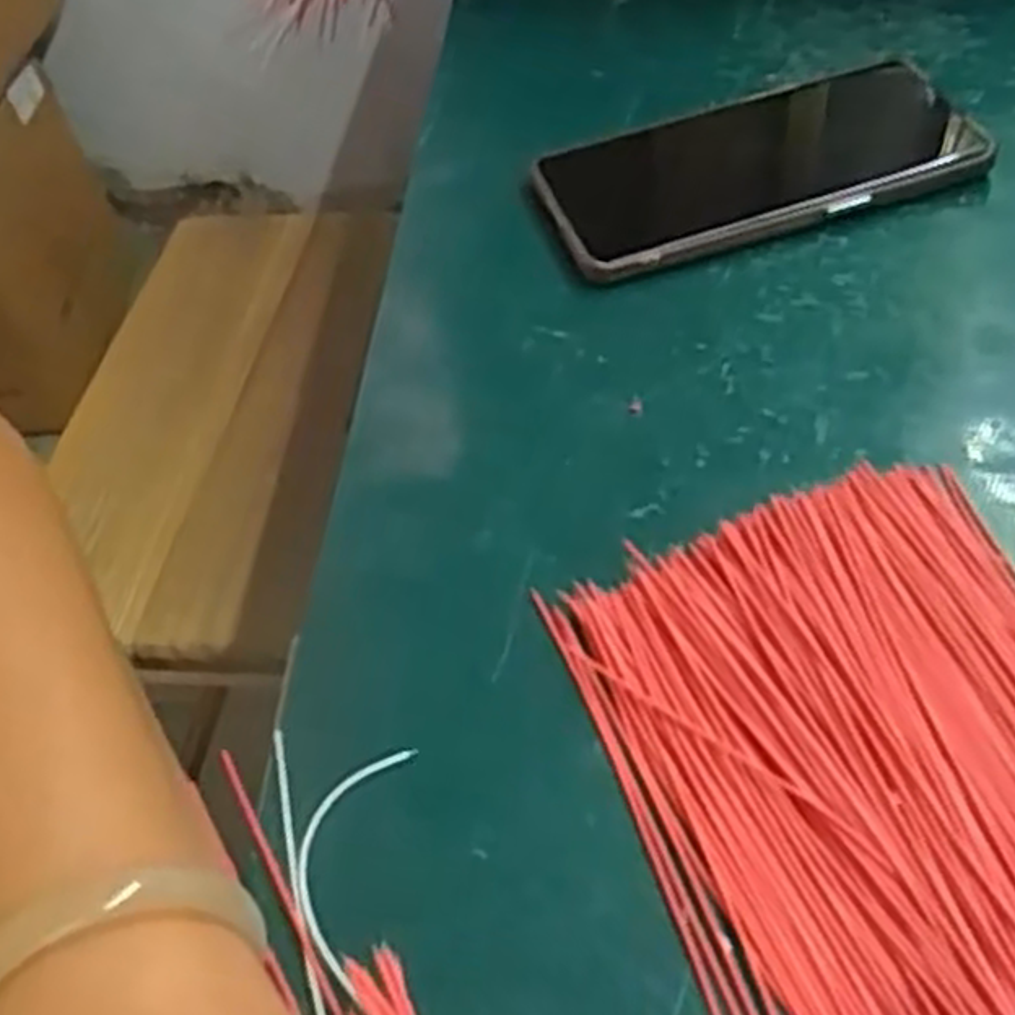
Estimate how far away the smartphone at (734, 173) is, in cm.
46.8
